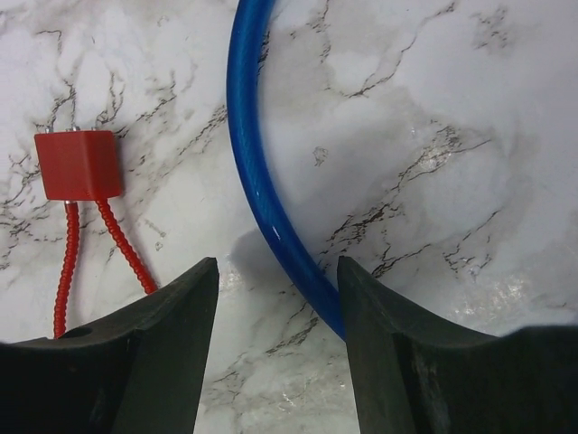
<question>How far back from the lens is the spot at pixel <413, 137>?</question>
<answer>around 14.1 cm</answer>
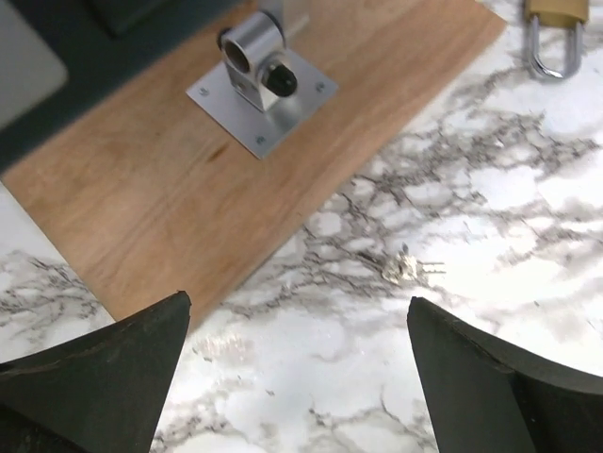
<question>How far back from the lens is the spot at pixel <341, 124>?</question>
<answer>around 31.2 cm</answer>
